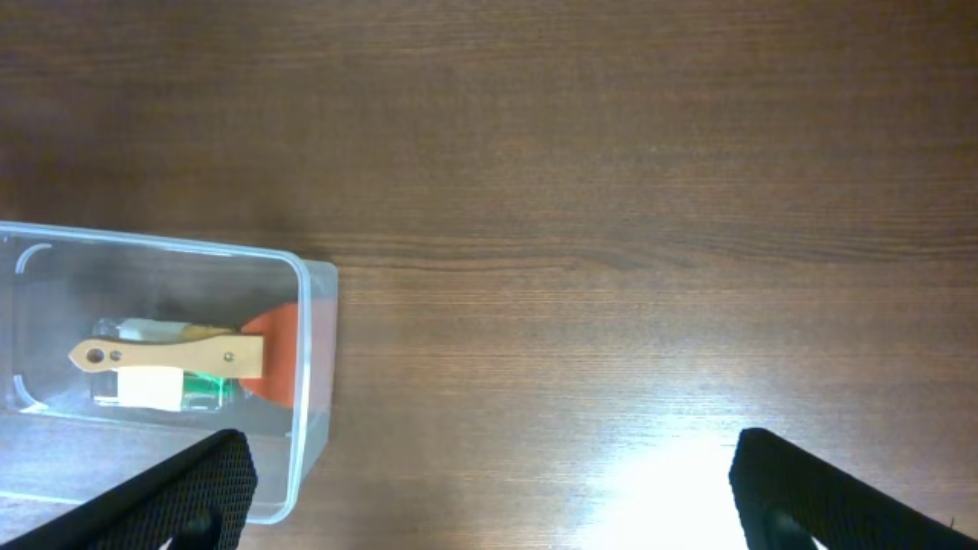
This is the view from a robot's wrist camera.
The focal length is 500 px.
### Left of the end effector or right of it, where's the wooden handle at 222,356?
left

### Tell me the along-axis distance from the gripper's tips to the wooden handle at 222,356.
250 mm

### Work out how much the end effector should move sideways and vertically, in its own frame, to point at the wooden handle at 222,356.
206 mm left, 148 mm down

